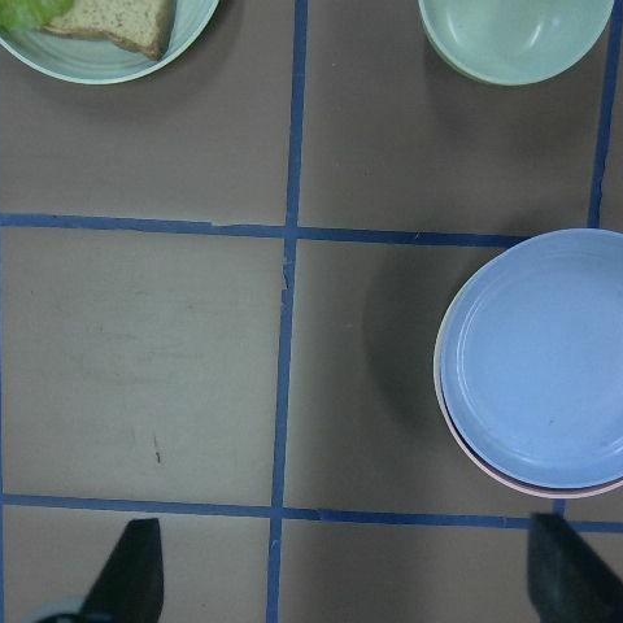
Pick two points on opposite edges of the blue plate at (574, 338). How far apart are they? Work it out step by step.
Physical size: about 20.3 cm
Edges: (573, 230), (573, 487)
Size in pixels = 487 - 230 = 257 px
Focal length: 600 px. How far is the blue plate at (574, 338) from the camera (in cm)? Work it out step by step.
Depth = focal length * physical size / size in pixels = 600 * 20.3 / 257 = 47.4 cm
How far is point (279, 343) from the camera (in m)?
0.50
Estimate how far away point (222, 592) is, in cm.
53.2
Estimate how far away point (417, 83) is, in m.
0.47
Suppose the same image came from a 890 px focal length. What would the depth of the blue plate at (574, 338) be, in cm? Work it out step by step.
Depth = focal length * physical size / size in pixels = 890 * 20.3 / 257 = 70.3 cm
